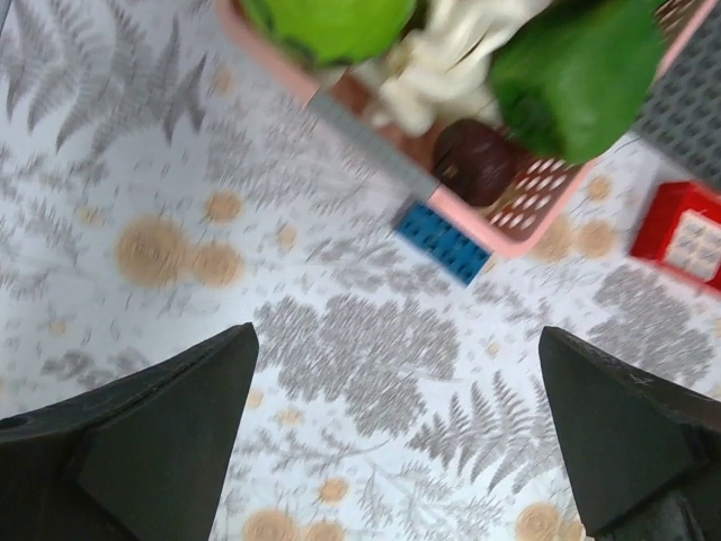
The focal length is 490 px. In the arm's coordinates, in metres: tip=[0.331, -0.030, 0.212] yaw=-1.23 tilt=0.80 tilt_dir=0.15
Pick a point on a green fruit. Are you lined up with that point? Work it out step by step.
Green fruit: pixel (329, 33)
Going straight down, the gripper lands at: (344, 278)
Error right in the image ≈ -0.016 m
Error up in the image ≈ 0.117 m
Image right, in the arm's axes = (cos(yaw), sin(yaw)) = (cos(-1.23), sin(-1.23)) = (0.334, -0.942)
Image up, in the arm's axes = (-sin(yaw), cos(yaw)) = (0.942, 0.334)
Move = error right * image right + error up * image up = -0.016 * (0.334, -0.942) + 0.117 * (0.942, 0.334) = (0.105, 0.054) m
Target = tip + move = (0.331, -0.030) + (0.105, 0.054) = (0.436, 0.024) m
Length of the move = sqrt(0.105^2 + 0.054^2) = 0.118 m
Lined up (within 0.02 m)? 0.118 >= 0.02, so no
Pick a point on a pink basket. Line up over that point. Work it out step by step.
Pink basket: pixel (505, 228)
Going straight down, the gripper lands at: (344, 278)
Error right in the image ≈ 0.092 m
Error up in the image ≈ 0.035 m
Image right, in the arm's axes = (cos(yaw), sin(yaw)) = (cos(-1.23), sin(-1.23)) = (0.334, -0.942)
Image up, in the arm's axes = (-sin(yaw), cos(yaw)) = (0.942, 0.334)
Move = error right * image right + error up * image up = 0.092 * (0.334, -0.942) + 0.035 * (0.942, 0.334) = (0.064, -0.075) m
Target = tip + move = (0.331, -0.030) + (0.064, -0.075) = (0.395, -0.105) m
Length of the move = sqrt(0.064^2 + (-0.075)^2) = 0.099 m
Already lined up (within 0.02 m)? 0.099 >= 0.02, so no
